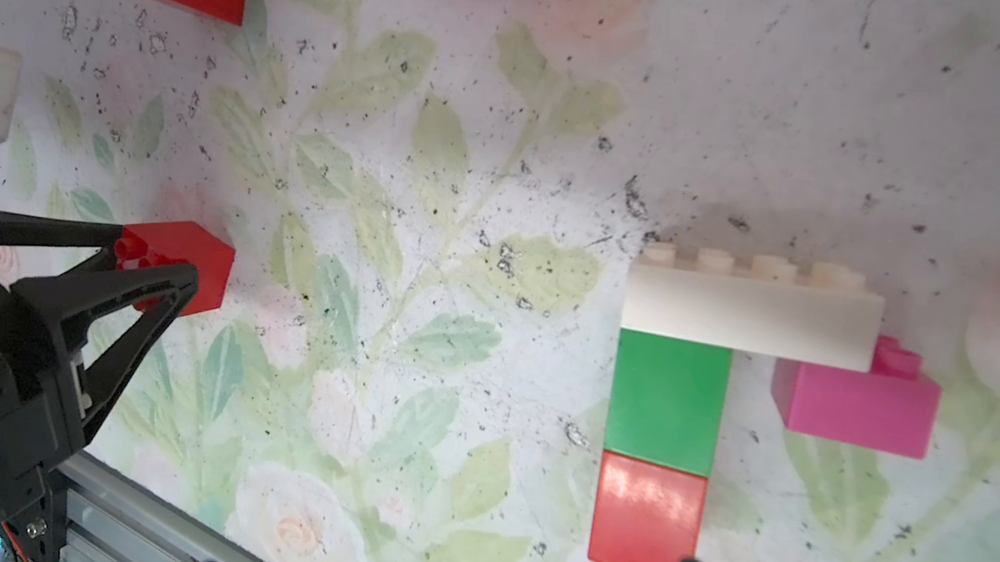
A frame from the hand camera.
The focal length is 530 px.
A grasp on the white brick seen at (753,312) requires a jaw opening of about 2.8 cm.
In the real scene, the green brick seen at (666,401) and the table seen at (442,181) are separated by 11.3 cm, point to point.
The camera's distance to the table seen at (442,181) comes out to 21.5 cm.
